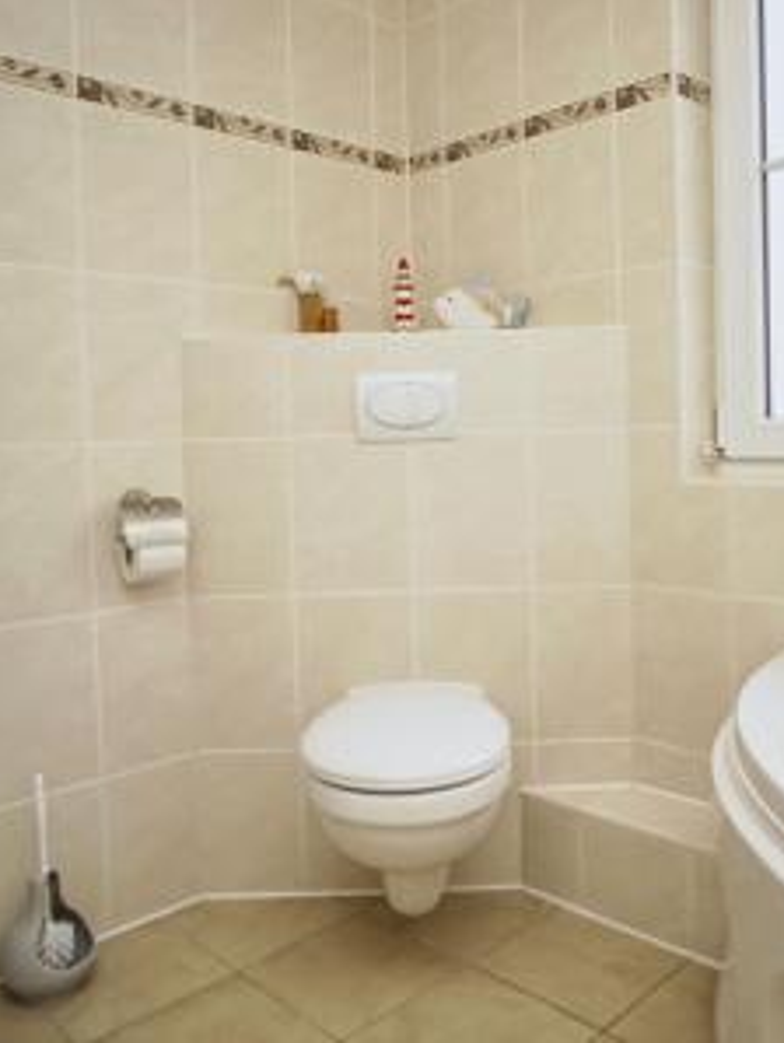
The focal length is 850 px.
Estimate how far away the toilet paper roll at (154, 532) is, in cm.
174.2
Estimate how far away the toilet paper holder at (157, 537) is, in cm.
175.6
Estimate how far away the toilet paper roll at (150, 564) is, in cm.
174.8
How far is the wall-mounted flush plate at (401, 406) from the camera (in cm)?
187.5
